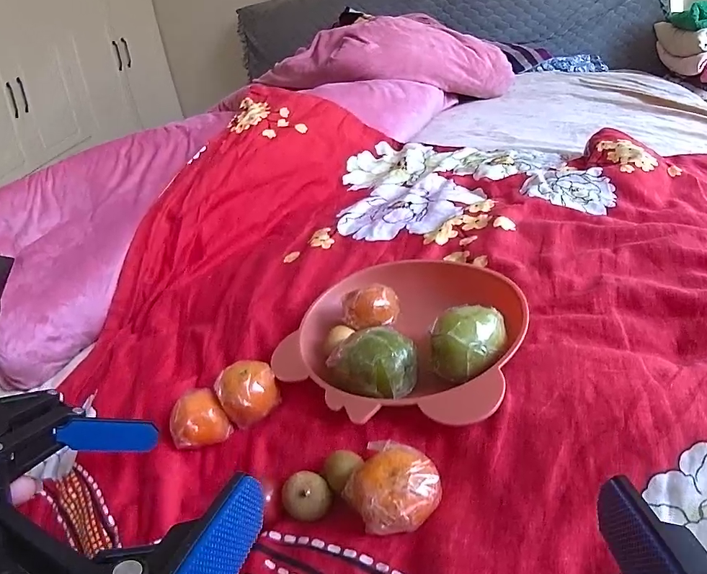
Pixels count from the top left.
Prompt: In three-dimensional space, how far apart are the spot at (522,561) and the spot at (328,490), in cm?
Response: 10.3 cm

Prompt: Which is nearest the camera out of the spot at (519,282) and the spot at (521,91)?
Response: the spot at (519,282)

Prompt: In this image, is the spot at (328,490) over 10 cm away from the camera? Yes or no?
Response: yes

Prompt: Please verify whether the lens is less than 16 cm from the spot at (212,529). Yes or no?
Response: yes

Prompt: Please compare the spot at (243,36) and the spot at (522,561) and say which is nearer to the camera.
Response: the spot at (522,561)

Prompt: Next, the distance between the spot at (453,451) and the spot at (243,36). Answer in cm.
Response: 255.0 cm

